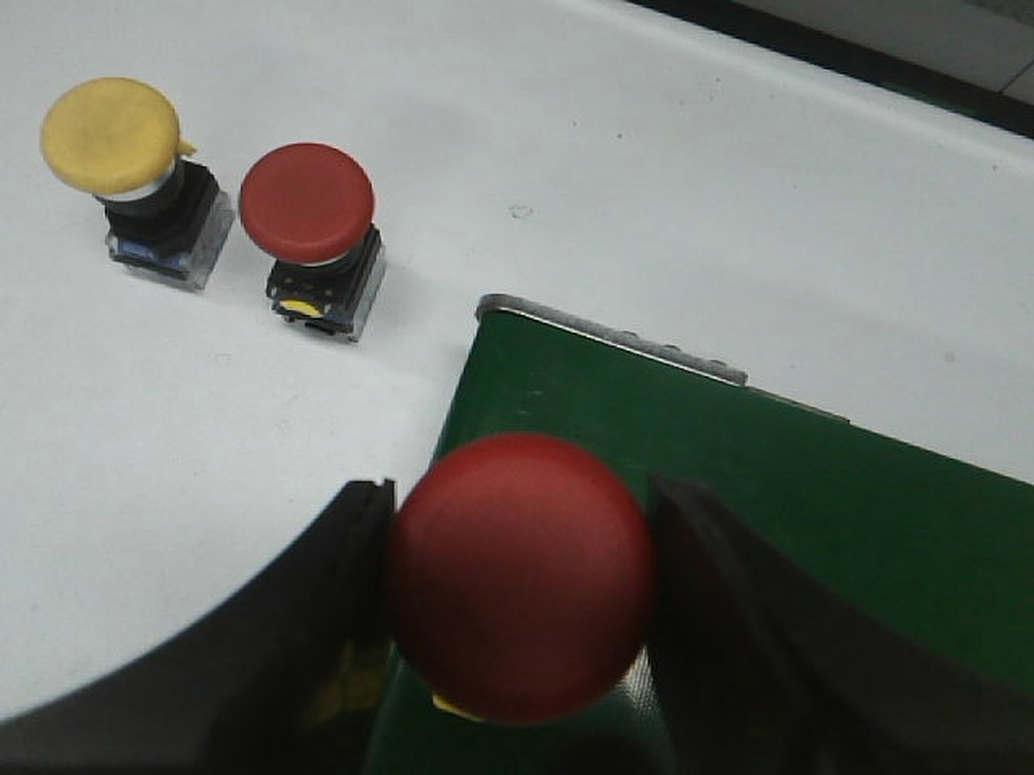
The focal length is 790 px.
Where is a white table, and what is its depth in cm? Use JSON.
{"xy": [647, 162], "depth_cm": 33.1}
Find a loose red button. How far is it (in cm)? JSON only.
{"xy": [312, 226], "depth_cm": 22.7}
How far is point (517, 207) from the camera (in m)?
0.319
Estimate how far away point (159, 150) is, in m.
0.231
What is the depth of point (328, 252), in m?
0.227
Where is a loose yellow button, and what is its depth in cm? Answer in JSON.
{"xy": [121, 162], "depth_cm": 22.8}
